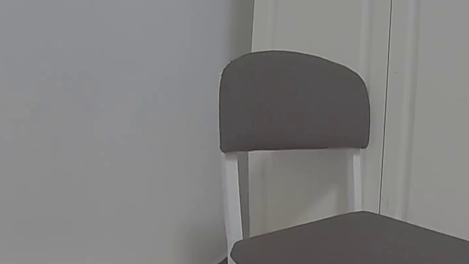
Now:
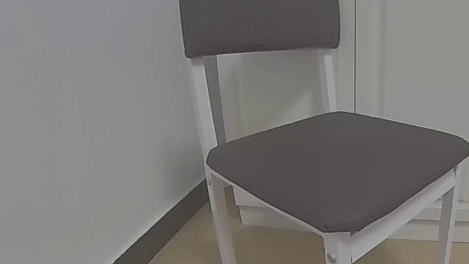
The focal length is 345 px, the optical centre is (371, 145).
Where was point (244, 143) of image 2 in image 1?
[269, 238]
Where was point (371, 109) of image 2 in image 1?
[395, 209]
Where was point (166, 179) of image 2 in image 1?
[186, 256]
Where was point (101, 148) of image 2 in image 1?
[127, 221]
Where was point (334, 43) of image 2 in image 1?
[363, 144]
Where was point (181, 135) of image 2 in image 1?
[206, 215]
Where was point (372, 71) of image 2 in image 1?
[398, 173]
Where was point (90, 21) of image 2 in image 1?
[131, 99]
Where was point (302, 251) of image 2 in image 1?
out of view
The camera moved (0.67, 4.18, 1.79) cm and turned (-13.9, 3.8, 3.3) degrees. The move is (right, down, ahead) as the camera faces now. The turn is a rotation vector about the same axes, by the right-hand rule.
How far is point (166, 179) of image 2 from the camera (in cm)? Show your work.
Same point in image 1: (186, 256)
Lens distortion: too large to triangulate
Depth: about 102.5 cm
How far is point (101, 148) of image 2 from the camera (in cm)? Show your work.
Same point in image 1: (127, 221)
Lens distortion: too large to triangulate
Depth: about 74.3 cm
